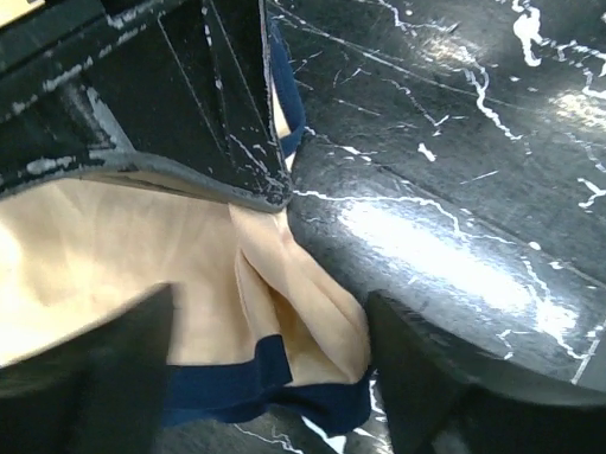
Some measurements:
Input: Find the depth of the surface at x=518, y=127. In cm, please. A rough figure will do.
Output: 19 centimetres
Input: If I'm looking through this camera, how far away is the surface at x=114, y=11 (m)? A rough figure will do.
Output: 0.08 metres
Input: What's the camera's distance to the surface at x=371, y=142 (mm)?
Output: 189 millimetres
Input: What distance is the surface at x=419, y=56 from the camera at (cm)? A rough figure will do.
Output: 19 centimetres
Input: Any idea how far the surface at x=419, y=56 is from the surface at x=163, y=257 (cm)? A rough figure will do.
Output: 13 centimetres
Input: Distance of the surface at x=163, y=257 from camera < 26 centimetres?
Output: yes
